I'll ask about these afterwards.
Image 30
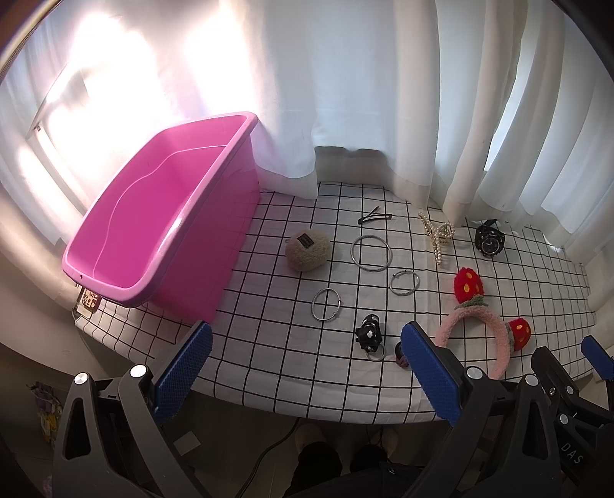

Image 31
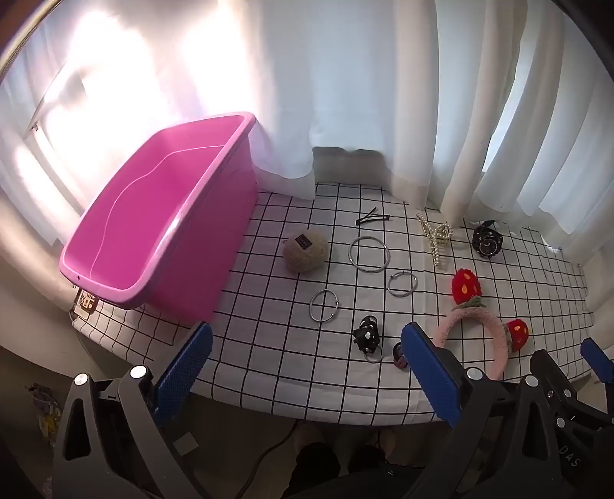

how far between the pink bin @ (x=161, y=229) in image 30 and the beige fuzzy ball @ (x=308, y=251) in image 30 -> About 0.34 metres.
